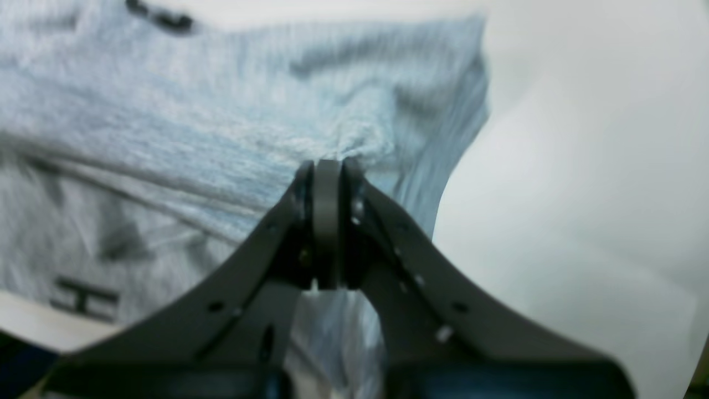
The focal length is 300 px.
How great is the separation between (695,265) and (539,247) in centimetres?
15.0

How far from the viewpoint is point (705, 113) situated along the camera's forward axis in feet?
0.783

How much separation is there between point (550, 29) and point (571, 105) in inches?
2.16

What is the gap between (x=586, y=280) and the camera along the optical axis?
0.738ft

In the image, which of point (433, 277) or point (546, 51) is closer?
point (433, 277)

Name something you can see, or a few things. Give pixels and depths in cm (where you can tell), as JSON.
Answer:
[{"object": "table", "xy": [582, 194], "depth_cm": 22.2}, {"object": "shirt", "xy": [194, 138]}]

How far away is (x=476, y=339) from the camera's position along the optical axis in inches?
1.91

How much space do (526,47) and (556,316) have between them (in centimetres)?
19.5

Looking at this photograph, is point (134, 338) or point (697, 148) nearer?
point (134, 338)

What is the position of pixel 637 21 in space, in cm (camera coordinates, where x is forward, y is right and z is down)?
(22.3, 21.2, -13.4)

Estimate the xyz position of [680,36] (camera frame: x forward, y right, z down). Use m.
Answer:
(0.231, 0.254, -0.128)

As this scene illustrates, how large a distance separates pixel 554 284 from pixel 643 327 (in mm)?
92

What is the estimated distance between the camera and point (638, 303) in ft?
0.769

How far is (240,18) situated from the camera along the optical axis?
0.176 meters

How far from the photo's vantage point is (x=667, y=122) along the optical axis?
0.232 meters

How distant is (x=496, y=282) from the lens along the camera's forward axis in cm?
21.3

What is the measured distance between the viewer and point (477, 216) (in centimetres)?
20.8
